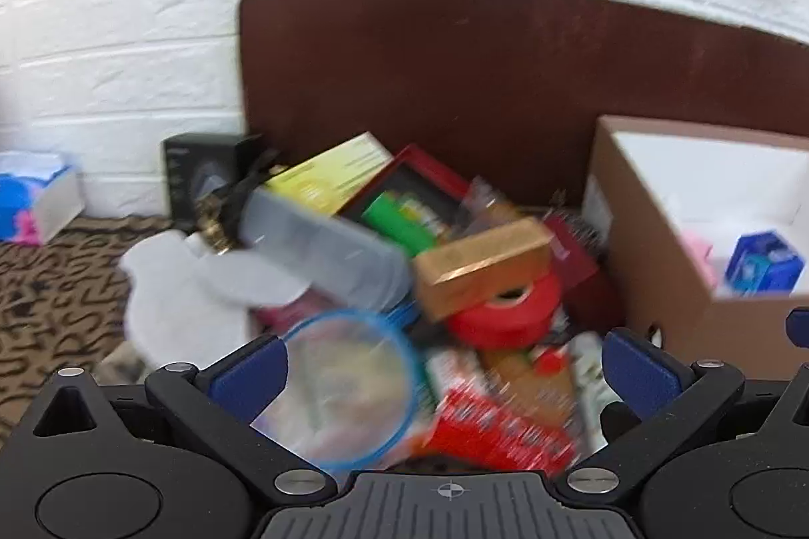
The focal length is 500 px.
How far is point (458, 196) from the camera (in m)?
0.454
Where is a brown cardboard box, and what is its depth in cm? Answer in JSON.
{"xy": [706, 326], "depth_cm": 25.6}
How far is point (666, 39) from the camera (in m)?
0.436
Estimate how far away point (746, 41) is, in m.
0.434
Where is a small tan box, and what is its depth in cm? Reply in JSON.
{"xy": [458, 275], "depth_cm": 26.9}
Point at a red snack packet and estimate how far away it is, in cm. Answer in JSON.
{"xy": [480, 431], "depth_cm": 24.9}
